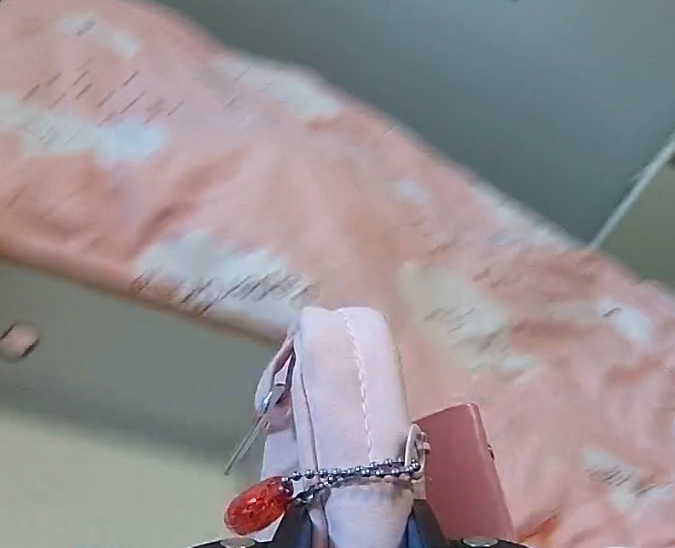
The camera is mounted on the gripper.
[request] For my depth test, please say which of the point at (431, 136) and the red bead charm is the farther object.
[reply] point at (431, 136)
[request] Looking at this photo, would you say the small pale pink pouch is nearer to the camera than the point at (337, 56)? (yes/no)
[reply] yes
